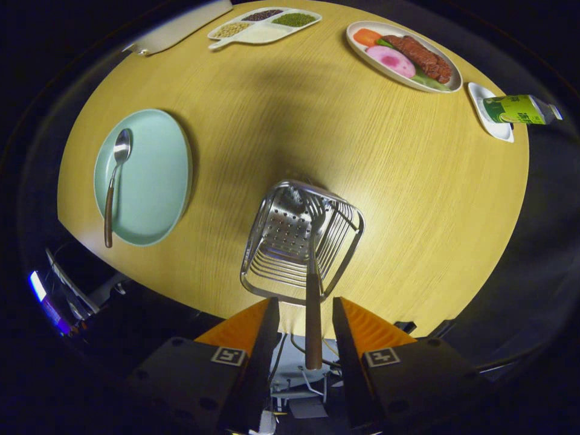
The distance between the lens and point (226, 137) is twenty-two centimetres.
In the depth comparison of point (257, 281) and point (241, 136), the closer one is point (241, 136).
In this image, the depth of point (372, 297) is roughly twenty-six centimetres.
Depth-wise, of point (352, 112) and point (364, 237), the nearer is point (352, 112).
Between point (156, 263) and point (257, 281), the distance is nineteen centimetres.
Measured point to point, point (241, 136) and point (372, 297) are thirty-three centimetres apart.
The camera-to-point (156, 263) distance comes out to twenty-eight centimetres.
